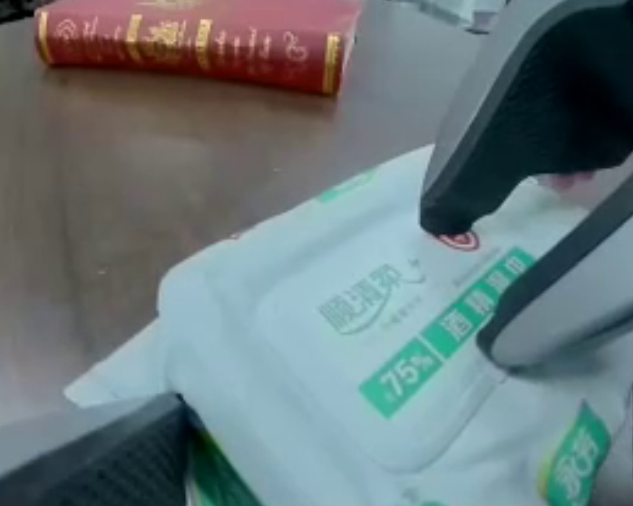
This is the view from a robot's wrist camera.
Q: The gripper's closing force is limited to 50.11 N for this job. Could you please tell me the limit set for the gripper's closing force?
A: The gripper's closing force is limited to 50.11 N.
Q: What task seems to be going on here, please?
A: Grasping a pack of wipes
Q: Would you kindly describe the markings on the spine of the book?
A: Gold bands and decorative lettering
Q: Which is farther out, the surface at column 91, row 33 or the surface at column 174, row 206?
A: The surface at column 91, row 33
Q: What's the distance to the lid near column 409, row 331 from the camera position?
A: Roughly 3.9 inches
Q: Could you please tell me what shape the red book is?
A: The red book is a thick rectangular block.
